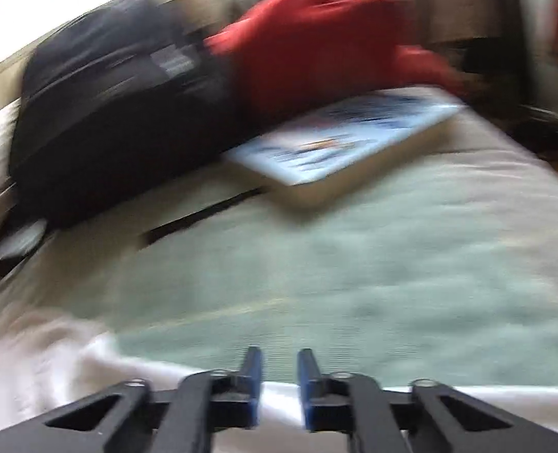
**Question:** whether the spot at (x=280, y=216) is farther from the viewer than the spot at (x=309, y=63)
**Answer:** nope

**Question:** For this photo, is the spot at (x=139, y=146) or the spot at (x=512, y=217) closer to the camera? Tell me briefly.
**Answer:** The spot at (x=512, y=217), it seems.

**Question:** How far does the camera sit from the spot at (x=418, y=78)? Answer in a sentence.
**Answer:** The spot at (x=418, y=78) sits about 64.9 cm away.

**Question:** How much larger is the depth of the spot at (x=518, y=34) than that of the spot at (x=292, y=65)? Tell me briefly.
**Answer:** About 63.3 cm further away.

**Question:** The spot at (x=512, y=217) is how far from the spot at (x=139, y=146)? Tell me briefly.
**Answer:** About 41.4 cm, straight-line.

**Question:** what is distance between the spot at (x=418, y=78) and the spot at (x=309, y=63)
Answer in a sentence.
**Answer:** I get 22.6 cm.

